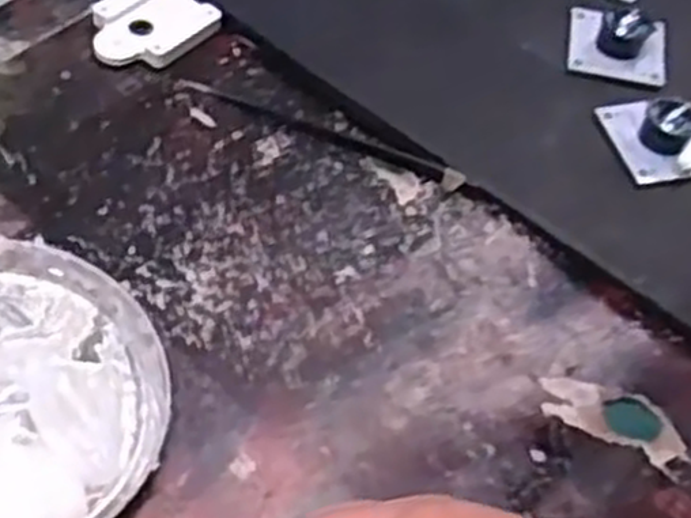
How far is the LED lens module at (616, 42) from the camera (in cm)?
46.5
